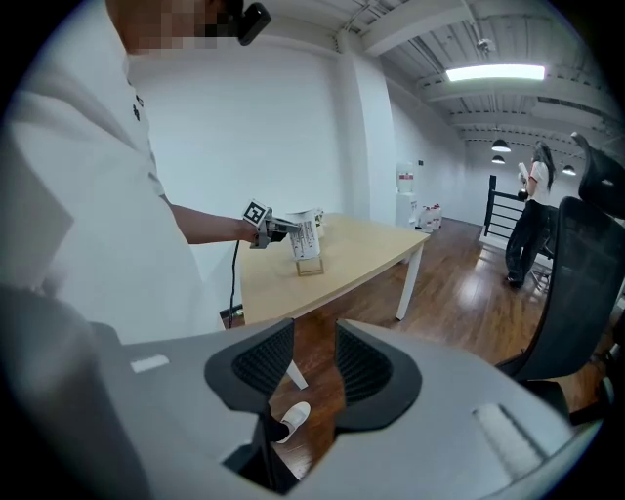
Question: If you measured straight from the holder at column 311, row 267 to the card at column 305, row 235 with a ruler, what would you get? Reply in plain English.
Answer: About 132 millimetres.

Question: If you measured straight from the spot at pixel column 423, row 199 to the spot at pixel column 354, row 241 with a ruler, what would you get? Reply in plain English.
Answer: About 2646 millimetres.

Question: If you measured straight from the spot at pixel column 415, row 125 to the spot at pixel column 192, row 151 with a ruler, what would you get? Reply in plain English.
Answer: About 3160 millimetres.

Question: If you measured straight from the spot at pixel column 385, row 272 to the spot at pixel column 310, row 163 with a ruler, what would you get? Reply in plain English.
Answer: About 1430 millimetres.

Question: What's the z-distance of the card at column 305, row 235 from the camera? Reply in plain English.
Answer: About 487 millimetres.

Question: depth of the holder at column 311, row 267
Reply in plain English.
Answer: The holder at column 311, row 267 sits about 554 millimetres away.

